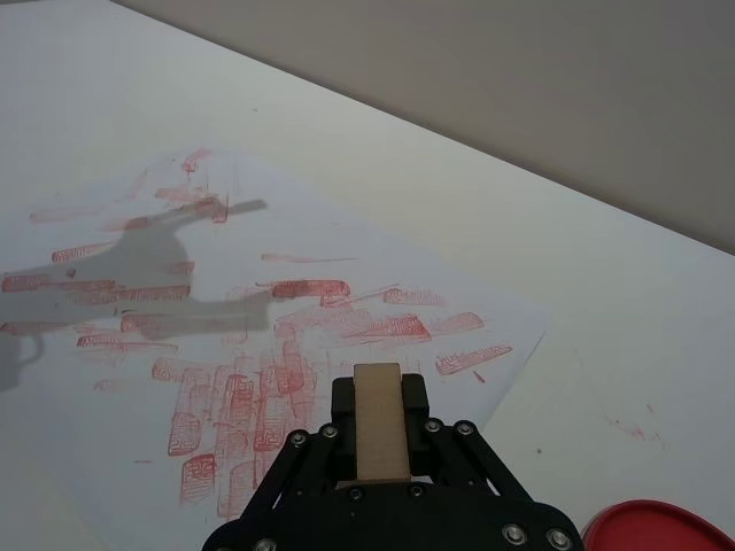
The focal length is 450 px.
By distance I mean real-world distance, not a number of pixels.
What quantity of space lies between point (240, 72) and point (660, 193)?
40.3cm

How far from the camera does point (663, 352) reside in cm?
23.3

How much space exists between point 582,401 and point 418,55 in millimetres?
310

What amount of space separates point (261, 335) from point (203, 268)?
0.200 feet

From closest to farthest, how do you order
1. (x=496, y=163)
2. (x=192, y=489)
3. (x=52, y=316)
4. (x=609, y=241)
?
(x=192, y=489) < (x=52, y=316) < (x=609, y=241) < (x=496, y=163)

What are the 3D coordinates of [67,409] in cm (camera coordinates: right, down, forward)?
(-12.7, 5.6, 18.7)

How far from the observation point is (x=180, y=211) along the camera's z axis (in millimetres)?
289

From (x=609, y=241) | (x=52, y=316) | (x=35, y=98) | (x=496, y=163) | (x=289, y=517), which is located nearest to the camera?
(x=289, y=517)

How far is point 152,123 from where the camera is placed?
37.2cm

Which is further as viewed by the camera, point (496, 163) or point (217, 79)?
point (217, 79)

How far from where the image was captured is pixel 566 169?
13.97 inches

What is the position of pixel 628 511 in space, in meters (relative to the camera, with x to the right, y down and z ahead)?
(0.094, 0.085, 0.162)

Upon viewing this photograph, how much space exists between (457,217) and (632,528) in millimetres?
199

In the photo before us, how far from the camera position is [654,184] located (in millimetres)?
324

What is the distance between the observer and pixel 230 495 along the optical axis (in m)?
0.166

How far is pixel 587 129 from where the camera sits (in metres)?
0.333

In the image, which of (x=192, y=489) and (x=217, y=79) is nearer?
(x=192, y=489)

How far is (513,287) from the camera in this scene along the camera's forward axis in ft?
0.852

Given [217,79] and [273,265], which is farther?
[217,79]

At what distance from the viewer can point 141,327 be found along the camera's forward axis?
220mm

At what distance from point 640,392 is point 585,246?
109mm

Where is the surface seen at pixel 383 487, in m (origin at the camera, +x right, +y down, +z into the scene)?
(0.003, 0.052, 0.111)

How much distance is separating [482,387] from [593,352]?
0.066m
